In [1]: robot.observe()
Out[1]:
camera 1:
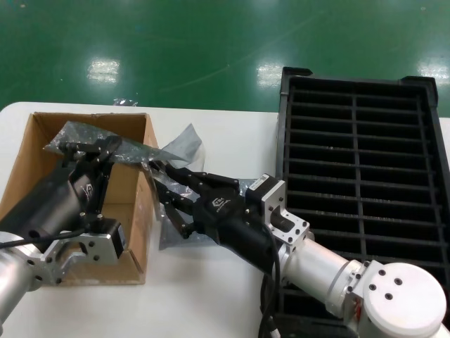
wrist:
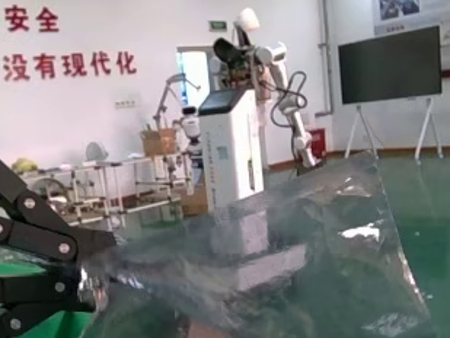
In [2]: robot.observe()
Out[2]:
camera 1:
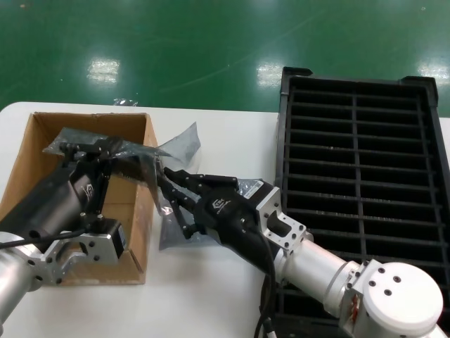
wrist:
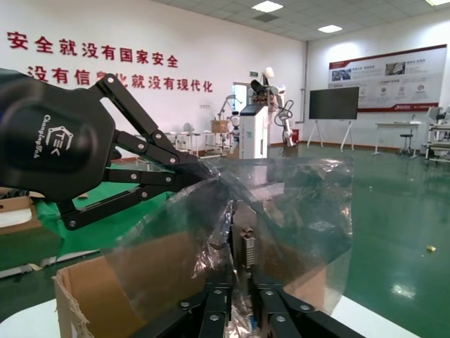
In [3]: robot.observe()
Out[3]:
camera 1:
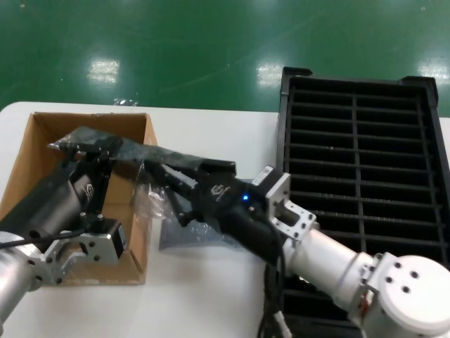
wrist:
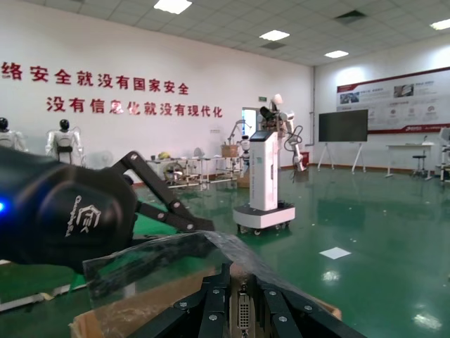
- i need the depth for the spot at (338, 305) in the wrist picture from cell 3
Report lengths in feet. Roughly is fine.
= 6
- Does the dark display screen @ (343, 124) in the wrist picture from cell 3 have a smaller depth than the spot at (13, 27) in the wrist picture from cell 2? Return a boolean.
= False
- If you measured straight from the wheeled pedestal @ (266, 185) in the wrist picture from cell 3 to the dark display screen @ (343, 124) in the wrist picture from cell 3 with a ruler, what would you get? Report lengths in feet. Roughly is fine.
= 17
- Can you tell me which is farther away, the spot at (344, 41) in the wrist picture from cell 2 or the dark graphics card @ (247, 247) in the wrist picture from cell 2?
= spot at (344, 41) in the wrist picture from cell 2
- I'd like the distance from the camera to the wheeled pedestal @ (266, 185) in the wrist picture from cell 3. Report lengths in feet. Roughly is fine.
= 10
